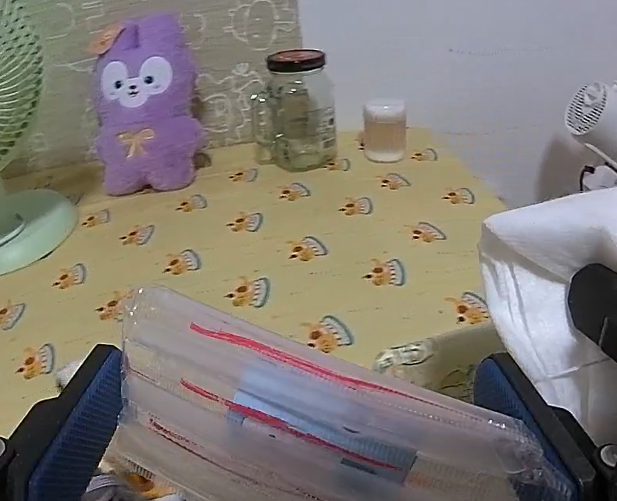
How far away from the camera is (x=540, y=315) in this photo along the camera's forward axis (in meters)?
0.12

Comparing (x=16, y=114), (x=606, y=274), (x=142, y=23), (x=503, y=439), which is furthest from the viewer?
(x=142, y=23)

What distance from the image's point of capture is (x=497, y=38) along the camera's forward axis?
657 mm

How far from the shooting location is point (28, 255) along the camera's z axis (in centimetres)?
45.5

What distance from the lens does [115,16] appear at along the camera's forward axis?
541mm

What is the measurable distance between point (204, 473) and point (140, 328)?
0.116 feet

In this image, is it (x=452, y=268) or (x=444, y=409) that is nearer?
(x=444, y=409)

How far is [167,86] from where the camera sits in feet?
1.73

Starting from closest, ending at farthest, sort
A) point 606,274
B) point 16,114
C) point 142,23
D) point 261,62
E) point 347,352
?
point 606,274 → point 347,352 → point 16,114 → point 142,23 → point 261,62

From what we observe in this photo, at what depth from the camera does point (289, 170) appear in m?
0.59

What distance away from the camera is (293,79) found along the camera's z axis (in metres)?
0.53

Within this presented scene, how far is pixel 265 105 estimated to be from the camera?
559mm

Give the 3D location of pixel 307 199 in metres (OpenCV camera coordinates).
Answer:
(-0.001, -0.056, 0.529)

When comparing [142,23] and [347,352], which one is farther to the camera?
[142,23]

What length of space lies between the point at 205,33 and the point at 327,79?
0.18m

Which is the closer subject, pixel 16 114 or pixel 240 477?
pixel 240 477

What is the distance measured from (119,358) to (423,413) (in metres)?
0.07

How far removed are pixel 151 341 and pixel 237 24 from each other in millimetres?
580

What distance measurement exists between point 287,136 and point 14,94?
32.0 cm

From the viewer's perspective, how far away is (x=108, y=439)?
0.09 meters

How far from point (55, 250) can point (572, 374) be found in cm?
50.1

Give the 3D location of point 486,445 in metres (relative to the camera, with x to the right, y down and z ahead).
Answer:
(0.033, 0.037, 0.081)

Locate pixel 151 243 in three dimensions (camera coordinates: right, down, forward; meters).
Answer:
(-0.161, -0.006, 0.476)
